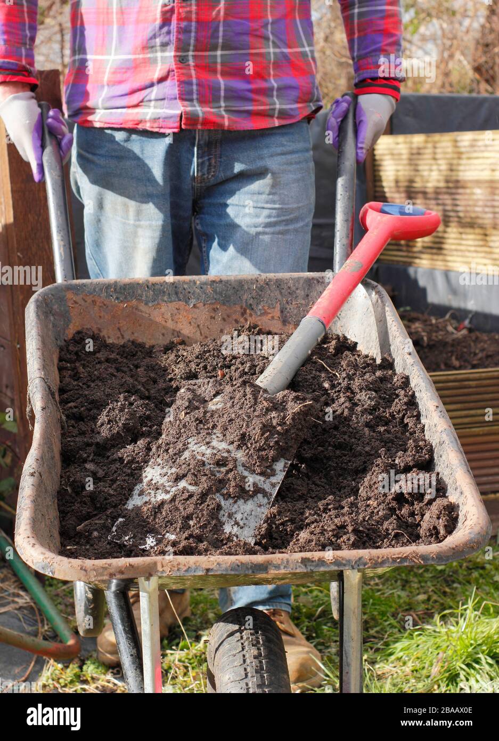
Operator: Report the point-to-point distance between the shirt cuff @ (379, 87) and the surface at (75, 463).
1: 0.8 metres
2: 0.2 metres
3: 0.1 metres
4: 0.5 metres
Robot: 1
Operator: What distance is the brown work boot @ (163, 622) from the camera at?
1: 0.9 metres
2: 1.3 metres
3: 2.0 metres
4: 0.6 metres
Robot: 3
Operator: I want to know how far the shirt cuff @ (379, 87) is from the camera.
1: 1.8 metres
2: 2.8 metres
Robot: 1
